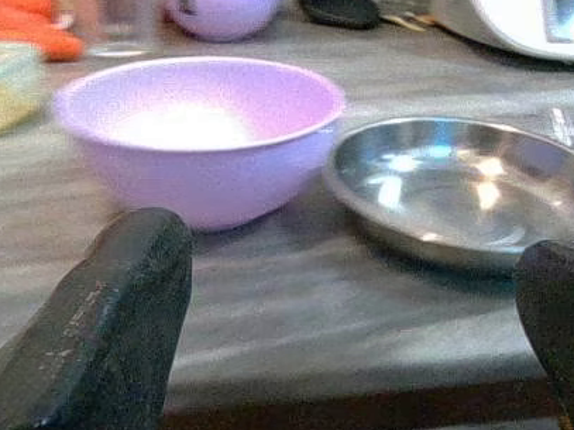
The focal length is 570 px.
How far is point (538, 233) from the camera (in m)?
0.304
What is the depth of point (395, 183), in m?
0.330
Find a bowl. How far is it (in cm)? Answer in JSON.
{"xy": [196, 131], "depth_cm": 34.4}
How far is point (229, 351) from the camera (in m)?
0.230
